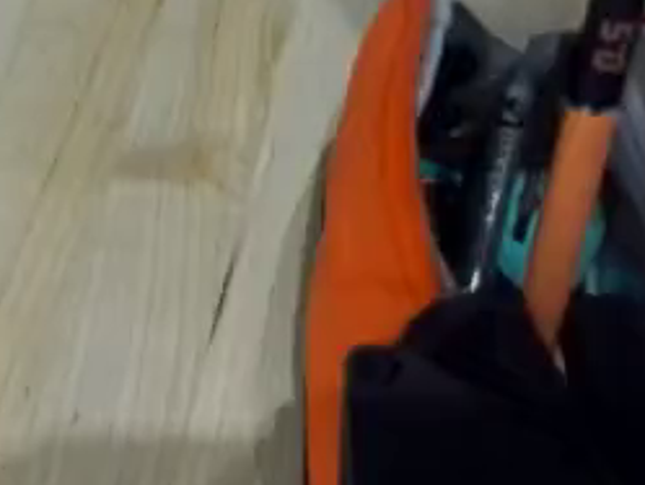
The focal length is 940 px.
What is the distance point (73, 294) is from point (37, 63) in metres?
0.08

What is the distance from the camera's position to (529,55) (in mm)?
291

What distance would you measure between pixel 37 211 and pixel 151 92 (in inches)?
2.21

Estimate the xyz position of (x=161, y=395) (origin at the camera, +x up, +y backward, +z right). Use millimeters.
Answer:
(-47, -289, -49)

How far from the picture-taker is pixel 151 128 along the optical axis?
31.9cm

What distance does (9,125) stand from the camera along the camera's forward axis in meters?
0.32

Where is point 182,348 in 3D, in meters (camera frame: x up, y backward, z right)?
(-0.033, -0.294, -0.044)

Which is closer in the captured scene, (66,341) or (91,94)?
(66,341)

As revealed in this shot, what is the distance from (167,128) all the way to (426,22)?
115 mm

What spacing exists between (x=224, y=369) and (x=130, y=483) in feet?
0.14

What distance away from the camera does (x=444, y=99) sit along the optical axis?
29.6 cm

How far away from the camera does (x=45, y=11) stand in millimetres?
331

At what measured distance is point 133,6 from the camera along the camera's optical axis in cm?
33.4

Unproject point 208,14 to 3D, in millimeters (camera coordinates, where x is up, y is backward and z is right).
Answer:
(81, -335, -40)

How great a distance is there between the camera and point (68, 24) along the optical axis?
0.33 m

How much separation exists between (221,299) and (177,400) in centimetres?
3.5

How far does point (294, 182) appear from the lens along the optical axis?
316mm

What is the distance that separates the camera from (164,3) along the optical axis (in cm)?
33.6

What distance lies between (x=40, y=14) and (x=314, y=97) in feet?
0.33
